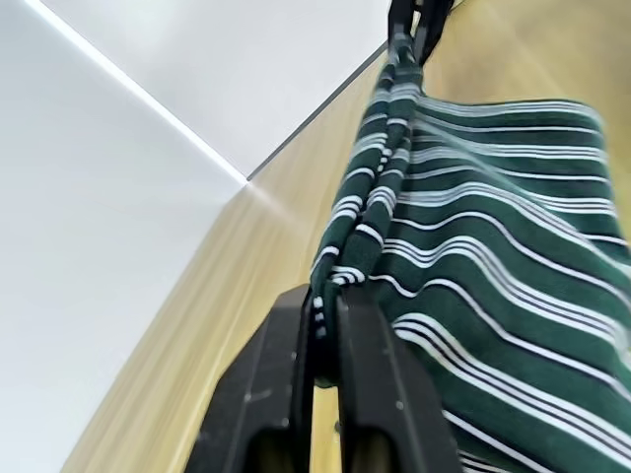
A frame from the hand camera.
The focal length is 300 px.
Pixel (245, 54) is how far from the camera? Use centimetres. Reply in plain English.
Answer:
The camera is separated from pixel (245, 54) by 70.0 cm.
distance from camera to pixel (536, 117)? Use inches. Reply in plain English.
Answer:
The range from the camera to pixel (536, 117) is 7.8 in.
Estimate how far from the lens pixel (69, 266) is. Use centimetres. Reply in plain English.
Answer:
From where the picture was taken, pixel (69, 266) is about 60.3 cm away.
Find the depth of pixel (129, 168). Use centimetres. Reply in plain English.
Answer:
The camera sees pixel (129, 168) at a depth of 73.3 cm.
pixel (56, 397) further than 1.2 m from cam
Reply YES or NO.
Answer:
NO
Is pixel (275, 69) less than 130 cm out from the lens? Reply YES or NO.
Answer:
YES
